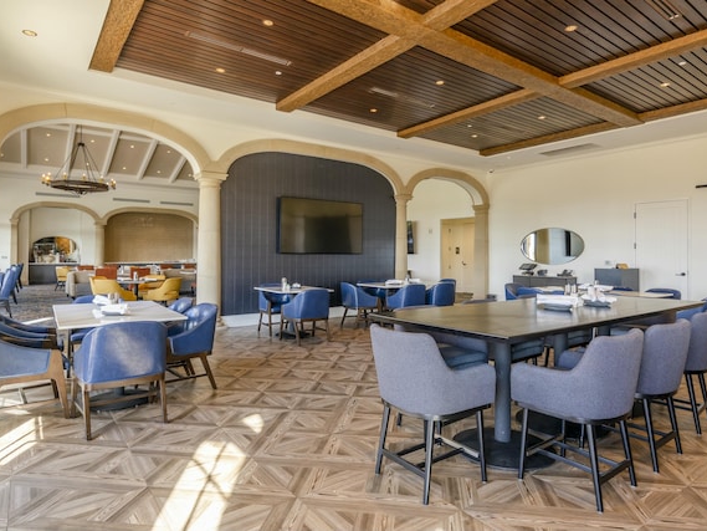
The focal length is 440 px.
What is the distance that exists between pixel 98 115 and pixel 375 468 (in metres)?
6.30

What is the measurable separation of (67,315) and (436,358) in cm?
340

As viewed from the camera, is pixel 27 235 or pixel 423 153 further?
pixel 27 235

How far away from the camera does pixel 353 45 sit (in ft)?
15.9

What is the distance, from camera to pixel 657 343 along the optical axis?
2.58 m

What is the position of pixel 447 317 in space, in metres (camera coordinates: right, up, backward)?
(0.66, -0.37, -3.07)

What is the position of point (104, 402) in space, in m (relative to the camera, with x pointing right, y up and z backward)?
(-1.92, -1.06, -3.46)

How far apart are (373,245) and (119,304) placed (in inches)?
248

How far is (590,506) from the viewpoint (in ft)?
7.46

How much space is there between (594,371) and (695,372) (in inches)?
65.9

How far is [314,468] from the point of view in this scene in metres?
2.72

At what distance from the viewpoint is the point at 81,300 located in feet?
17.2

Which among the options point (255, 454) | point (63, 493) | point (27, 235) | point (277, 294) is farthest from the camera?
point (27, 235)

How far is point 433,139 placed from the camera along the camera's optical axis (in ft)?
29.1

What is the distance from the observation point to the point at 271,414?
12.0ft

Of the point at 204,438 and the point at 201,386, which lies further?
the point at 201,386

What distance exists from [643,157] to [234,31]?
8.20 meters

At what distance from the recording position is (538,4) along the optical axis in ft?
13.2

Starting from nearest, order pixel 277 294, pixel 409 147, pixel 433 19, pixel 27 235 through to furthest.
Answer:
pixel 433 19, pixel 277 294, pixel 409 147, pixel 27 235

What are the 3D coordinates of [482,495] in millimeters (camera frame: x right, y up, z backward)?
(711, -1262, -2401)

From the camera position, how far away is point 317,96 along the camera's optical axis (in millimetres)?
6102

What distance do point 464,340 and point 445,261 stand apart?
35.9ft

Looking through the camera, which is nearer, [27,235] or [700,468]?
[700,468]
